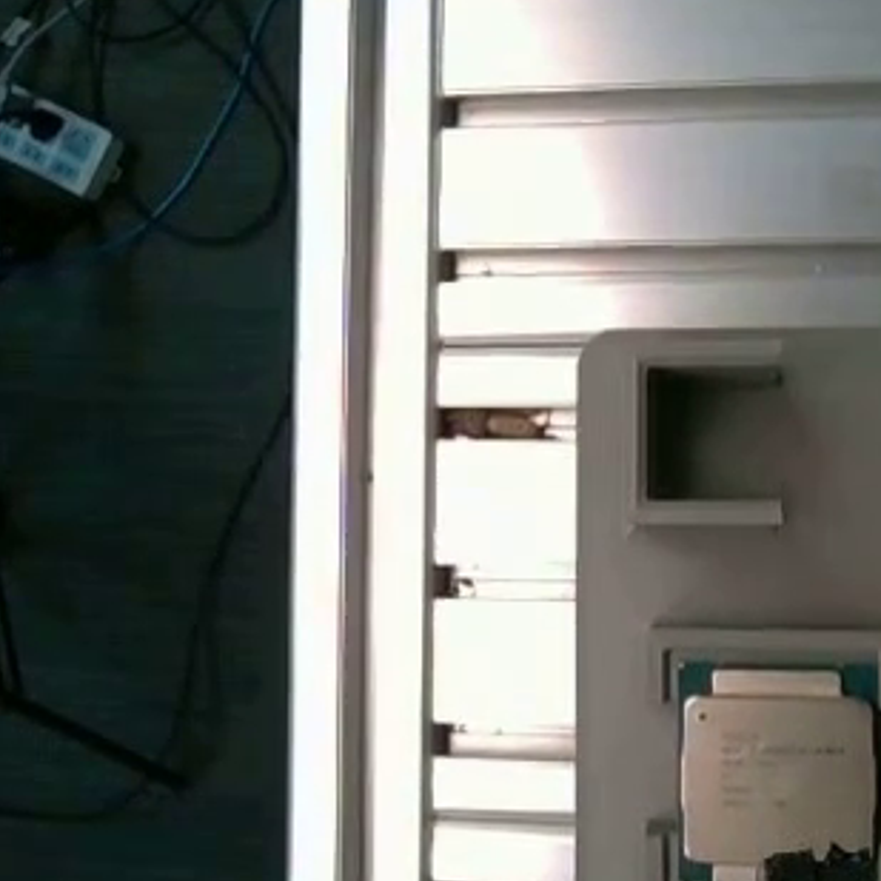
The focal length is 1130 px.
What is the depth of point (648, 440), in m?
0.243
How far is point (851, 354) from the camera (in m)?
0.266
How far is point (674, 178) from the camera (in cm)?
27.9
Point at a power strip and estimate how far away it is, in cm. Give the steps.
Location: (78, 158)
Edges: (3, 157), (33, 96)
Size in pixels = √((33 - 3)² + (157 - 96)²) = 68 px
Real size ≈ 7.1 cm
Depth = focal length × real size / size in pixels = 1130 × 7.1 / 68 = 118.0 cm
